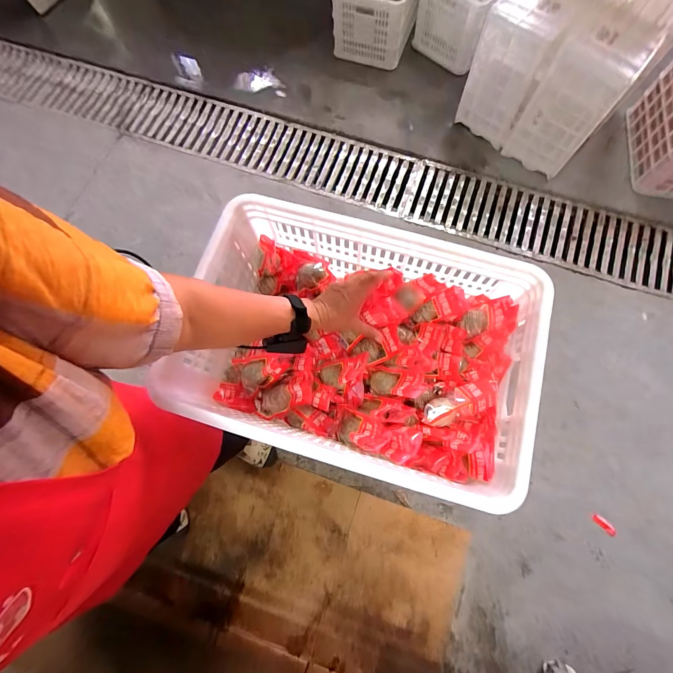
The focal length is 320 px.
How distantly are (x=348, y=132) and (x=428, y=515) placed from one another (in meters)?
1.687

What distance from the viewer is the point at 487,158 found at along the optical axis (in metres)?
1.445

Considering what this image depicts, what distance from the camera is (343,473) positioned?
1.137m

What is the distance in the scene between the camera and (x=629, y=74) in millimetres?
1022

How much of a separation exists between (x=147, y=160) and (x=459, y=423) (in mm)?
1888

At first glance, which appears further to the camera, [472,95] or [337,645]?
[472,95]

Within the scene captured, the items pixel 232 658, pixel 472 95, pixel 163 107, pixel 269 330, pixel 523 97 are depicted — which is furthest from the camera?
pixel 163 107

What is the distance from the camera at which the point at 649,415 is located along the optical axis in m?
1.247

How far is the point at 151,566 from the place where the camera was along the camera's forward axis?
106.2cm

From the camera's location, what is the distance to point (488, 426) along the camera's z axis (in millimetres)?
507

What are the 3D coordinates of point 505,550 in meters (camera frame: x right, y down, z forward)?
(0.541, 0.684, 1.007)

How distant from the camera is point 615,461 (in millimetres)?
1180

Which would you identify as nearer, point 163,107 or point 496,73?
point 496,73

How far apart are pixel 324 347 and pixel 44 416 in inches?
18.23

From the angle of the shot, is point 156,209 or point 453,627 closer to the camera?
point 453,627

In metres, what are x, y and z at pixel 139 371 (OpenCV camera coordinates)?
(-0.253, 0.046, 0.427)

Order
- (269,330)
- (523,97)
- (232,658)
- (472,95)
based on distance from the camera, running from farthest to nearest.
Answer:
(472,95), (523,97), (232,658), (269,330)

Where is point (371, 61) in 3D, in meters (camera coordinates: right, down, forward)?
(0.181, -1.379, 1.623)

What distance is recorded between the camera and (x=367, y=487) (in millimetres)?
1136

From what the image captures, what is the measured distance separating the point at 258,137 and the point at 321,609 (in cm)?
196.2

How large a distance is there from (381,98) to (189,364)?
5.516 ft

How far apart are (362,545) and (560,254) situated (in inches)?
55.49

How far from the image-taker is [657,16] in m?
0.996
